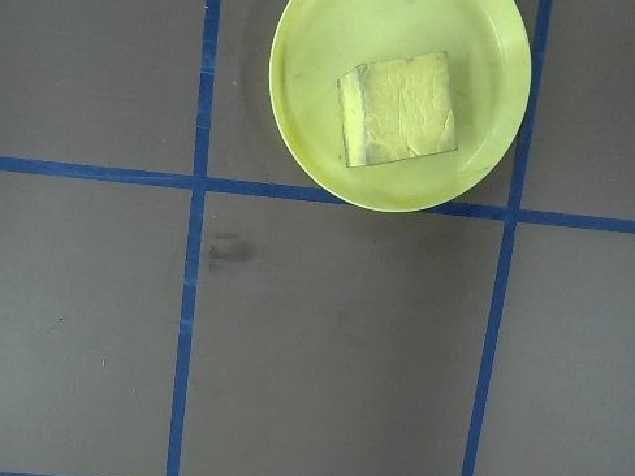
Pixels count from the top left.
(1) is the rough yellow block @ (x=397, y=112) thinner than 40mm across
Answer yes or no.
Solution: No.
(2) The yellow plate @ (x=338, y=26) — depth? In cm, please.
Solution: About 41.9cm from the camera.
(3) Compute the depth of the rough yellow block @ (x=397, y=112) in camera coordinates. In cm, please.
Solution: I'd say 37.5cm.
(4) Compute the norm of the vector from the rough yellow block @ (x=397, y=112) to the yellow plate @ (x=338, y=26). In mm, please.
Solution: approx 91mm
